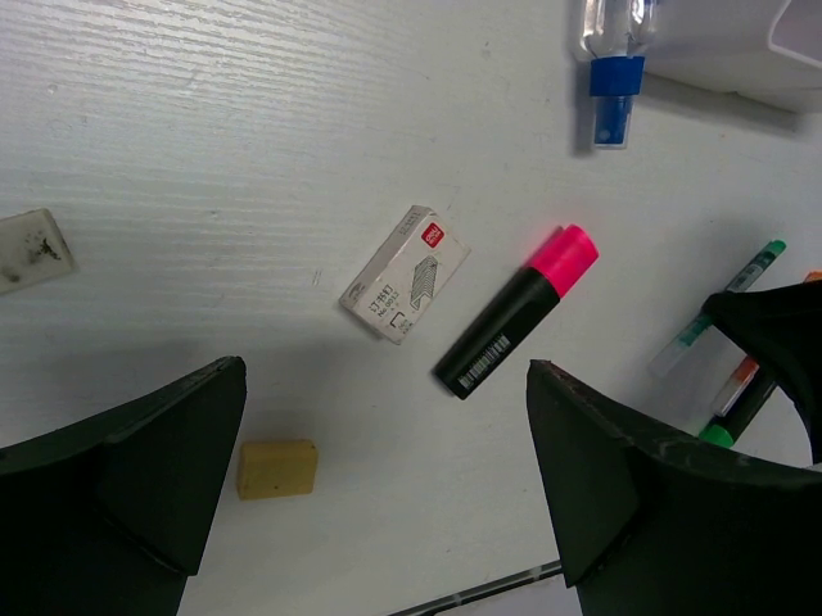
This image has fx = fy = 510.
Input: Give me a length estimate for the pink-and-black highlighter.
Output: 105mm
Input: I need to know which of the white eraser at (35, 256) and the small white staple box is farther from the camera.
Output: the small white staple box
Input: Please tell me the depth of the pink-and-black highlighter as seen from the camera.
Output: 254mm
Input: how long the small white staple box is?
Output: 53mm
